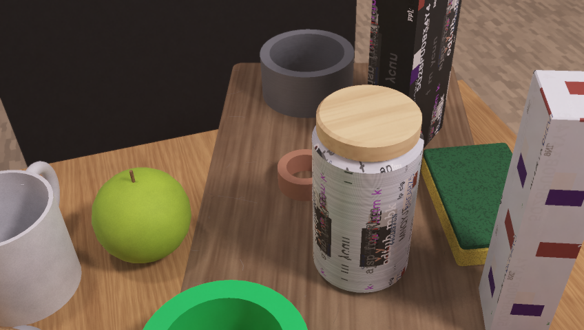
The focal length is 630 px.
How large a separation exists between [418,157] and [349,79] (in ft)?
0.83

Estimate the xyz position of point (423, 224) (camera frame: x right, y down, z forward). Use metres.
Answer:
(0.107, 0.049, 0.515)

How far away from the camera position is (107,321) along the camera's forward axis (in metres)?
0.45

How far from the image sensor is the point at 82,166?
23.08 inches

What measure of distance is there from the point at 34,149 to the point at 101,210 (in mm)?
564

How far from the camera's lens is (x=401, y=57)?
48.9 cm

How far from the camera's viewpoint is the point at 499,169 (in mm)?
526

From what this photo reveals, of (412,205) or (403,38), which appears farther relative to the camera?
(403,38)

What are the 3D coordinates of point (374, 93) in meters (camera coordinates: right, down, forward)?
(0.054, -0.047, 0.414)

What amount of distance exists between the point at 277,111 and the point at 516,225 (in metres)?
0.32

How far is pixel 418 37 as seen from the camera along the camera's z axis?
477 millimetres

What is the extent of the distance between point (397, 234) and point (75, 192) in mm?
296

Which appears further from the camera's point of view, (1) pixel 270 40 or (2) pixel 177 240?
(1) pixel 270 40

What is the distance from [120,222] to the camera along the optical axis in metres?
0.45

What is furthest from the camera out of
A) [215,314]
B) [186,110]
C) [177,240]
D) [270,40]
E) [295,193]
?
[186,110]

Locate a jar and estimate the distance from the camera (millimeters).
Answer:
[365, 185], 390 millimeters

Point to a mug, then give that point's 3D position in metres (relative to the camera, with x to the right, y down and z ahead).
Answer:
(36, 251), at (-0.171, 0.058, 0.422)

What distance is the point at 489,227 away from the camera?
476 millimetres

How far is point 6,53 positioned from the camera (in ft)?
2.80
